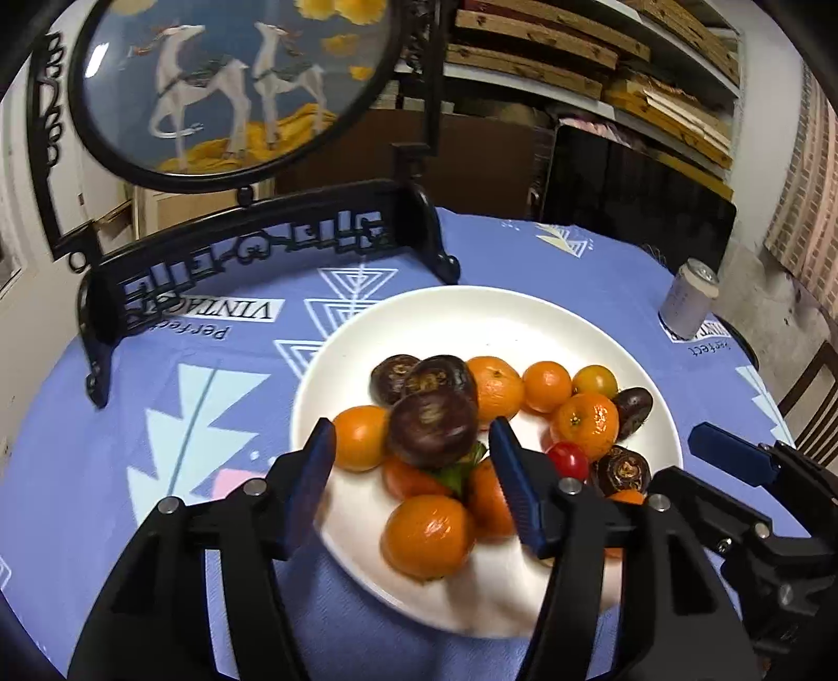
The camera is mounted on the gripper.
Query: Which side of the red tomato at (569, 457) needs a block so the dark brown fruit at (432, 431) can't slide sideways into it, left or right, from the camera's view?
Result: left
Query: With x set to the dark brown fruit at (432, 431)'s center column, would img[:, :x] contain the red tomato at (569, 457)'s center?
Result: no
